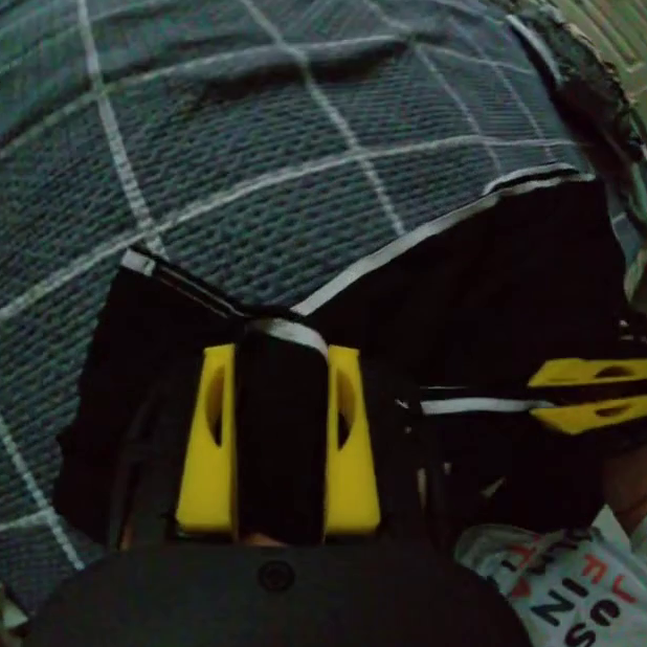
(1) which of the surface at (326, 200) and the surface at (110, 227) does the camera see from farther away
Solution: surface at (326, 200)
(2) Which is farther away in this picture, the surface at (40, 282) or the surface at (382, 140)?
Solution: surface at (382, 140)
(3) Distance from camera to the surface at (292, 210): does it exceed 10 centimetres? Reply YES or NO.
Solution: YES
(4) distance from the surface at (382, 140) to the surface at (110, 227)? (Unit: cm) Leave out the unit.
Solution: 30.3
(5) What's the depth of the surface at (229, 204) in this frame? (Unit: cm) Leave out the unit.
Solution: 25.1
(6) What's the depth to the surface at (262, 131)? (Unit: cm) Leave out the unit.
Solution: 26.7
